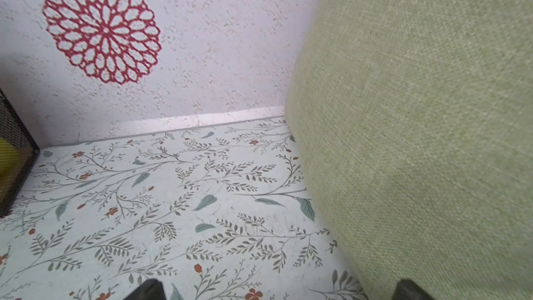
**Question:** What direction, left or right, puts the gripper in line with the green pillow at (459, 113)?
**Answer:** Right

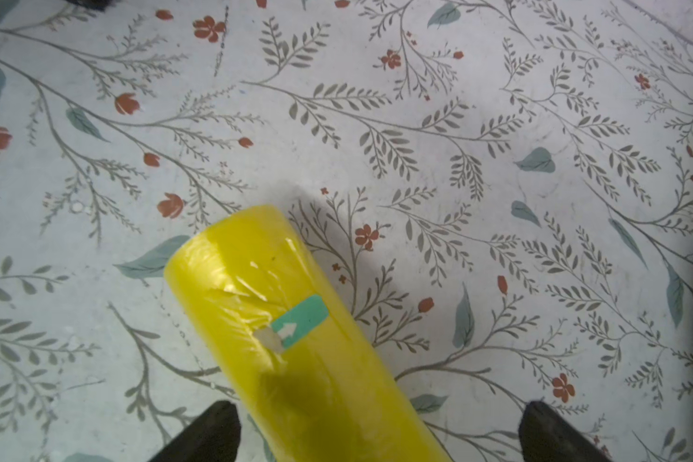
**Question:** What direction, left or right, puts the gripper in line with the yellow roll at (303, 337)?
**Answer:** Left

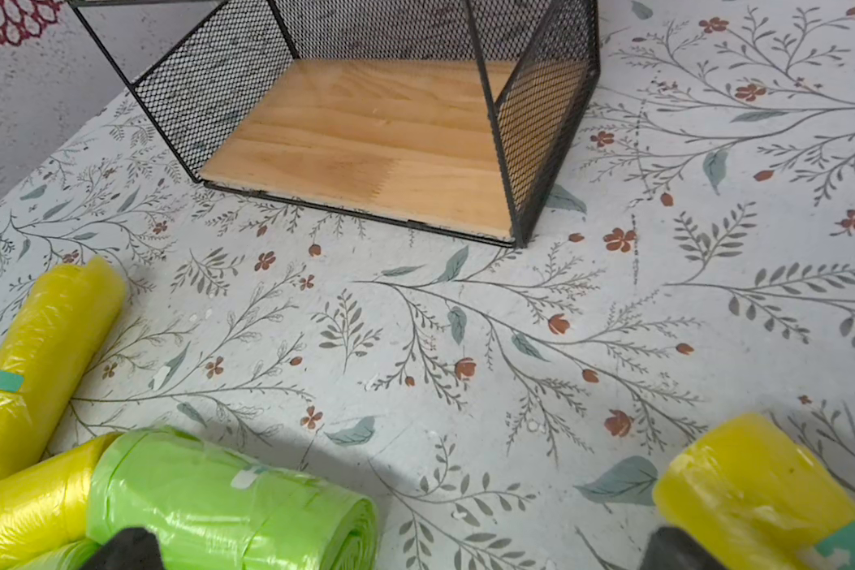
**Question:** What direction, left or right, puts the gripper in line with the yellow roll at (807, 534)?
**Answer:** Right

